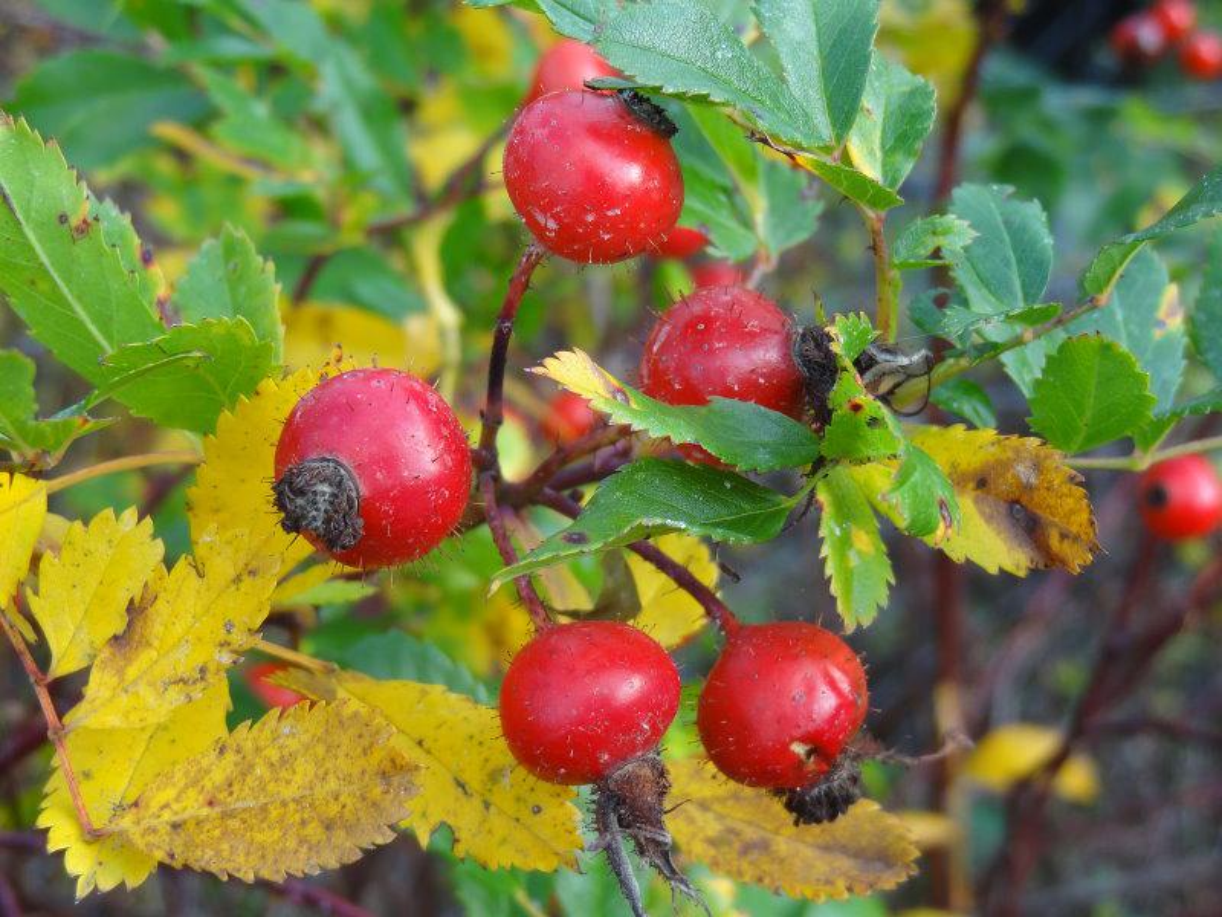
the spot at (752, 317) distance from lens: 126 millimeters.
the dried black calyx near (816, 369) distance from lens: 125 millimeters.
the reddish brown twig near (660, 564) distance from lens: 134 millimeters.
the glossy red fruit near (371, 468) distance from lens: 119 millimeters.
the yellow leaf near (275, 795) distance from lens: 124 millimeters.
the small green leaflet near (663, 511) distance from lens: 118 millimeters.
